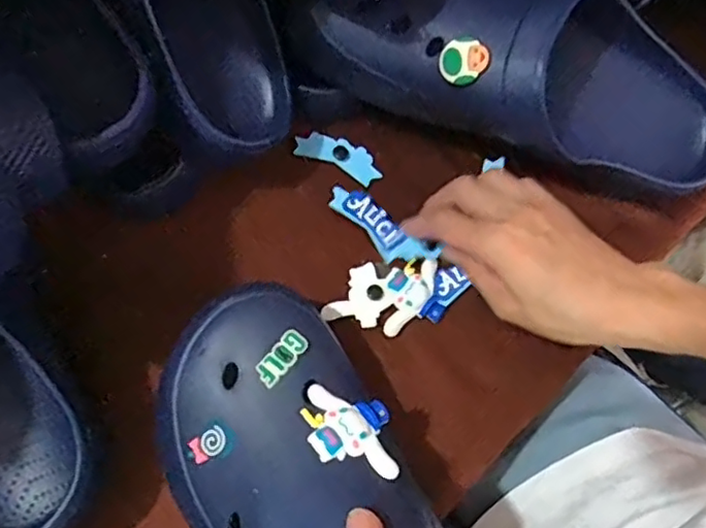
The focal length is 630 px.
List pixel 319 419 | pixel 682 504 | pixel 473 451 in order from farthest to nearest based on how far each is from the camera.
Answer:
1. pixel 682 504
2. pixel 473 451
3. pixel 319 419

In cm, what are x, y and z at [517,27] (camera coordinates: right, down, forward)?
(9.3, -13.4, 35.6)

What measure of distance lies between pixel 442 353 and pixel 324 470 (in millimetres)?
134

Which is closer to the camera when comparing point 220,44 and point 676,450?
point 220,44

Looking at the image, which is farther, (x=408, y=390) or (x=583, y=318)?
(x=408, y=390)

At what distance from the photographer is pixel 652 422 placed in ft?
1.65

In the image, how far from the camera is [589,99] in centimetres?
43.8

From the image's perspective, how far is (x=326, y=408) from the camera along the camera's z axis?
314mm

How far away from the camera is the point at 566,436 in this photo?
1.617 feet

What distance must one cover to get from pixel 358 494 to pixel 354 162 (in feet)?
0.77

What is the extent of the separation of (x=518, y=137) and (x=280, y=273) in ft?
0.59

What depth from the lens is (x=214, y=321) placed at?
33.5 centimetres

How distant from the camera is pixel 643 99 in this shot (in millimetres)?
429

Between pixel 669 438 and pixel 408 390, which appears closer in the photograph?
pixel 408 390

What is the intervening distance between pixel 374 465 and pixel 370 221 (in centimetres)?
17.6

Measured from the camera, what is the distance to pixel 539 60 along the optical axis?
34.6cm

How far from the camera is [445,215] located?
0.39 metres

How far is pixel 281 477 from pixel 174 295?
17.6 cm

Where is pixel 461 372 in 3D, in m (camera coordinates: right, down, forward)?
(0.070, 0.070, 0.404)

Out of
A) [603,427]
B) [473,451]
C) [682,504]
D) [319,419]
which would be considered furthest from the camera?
[603,427]

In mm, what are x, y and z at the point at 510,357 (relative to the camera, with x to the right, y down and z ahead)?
(101, 60, 406)

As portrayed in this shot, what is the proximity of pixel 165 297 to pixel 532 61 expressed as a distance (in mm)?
277

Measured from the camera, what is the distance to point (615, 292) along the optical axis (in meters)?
0.33
